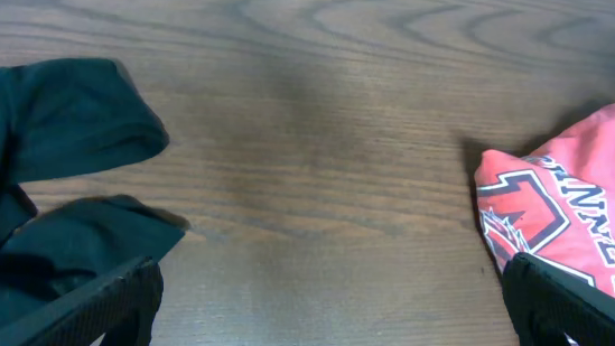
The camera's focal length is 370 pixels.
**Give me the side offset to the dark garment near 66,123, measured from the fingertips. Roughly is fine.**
Should be 23 cm left.

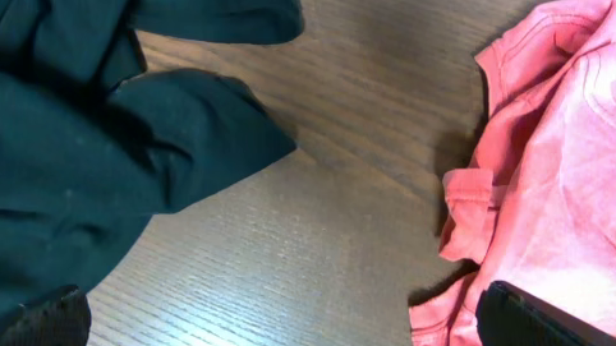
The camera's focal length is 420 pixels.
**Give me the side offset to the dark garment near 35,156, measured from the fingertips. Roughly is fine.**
Should be 15 cm left.

